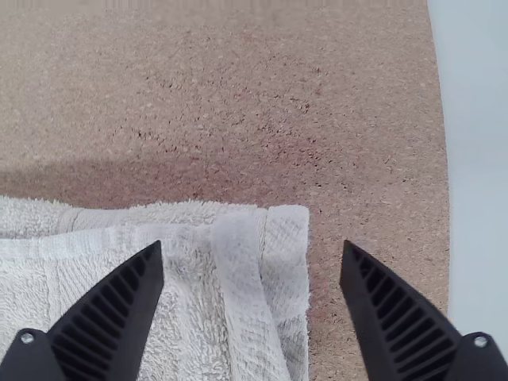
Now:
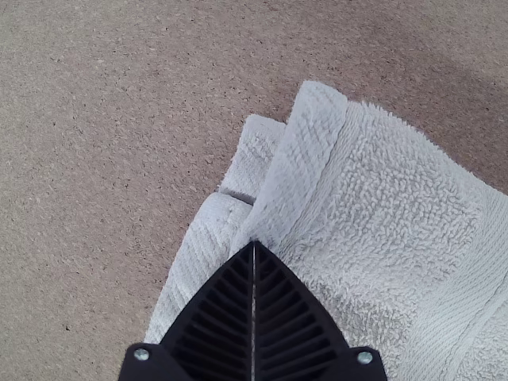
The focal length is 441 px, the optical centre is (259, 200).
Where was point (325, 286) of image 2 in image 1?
out of view
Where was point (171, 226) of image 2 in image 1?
out of view
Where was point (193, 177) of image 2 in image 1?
out of view
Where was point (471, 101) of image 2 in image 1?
out of view
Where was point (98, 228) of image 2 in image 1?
out of view
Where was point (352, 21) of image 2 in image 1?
out of view
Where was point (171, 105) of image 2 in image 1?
out of view
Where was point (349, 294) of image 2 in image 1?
out of view
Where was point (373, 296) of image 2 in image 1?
out of view
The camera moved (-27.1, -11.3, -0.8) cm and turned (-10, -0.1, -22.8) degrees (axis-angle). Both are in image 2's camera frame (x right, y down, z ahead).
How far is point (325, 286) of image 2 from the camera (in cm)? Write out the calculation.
Match in image 1: out of view, so can't triangulate
Depth by eye ≈ 15.5 cm
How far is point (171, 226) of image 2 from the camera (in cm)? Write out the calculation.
Match in image 1: out of view, so can't triangulate
Depth by eye ≈ 16.6 cm
